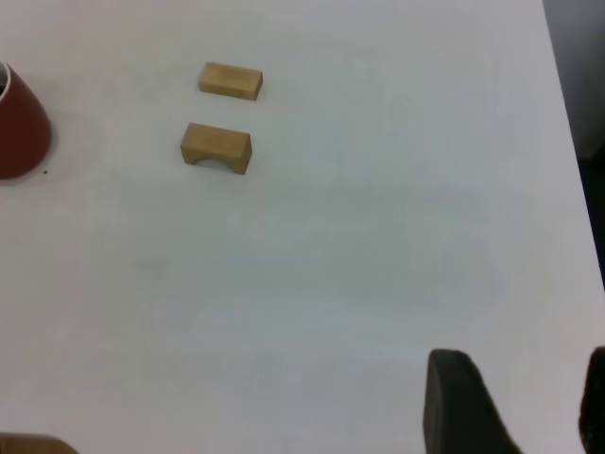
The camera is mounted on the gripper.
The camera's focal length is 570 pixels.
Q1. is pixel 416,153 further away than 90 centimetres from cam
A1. No.

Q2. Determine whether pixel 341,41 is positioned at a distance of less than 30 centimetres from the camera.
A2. No.

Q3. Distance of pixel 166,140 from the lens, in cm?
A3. 56.9 centimetres.

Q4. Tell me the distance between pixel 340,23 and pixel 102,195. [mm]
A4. 325 millimetres.

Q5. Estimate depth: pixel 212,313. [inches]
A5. 18.7 inches.

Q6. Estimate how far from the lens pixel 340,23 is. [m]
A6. 0.649 metres.

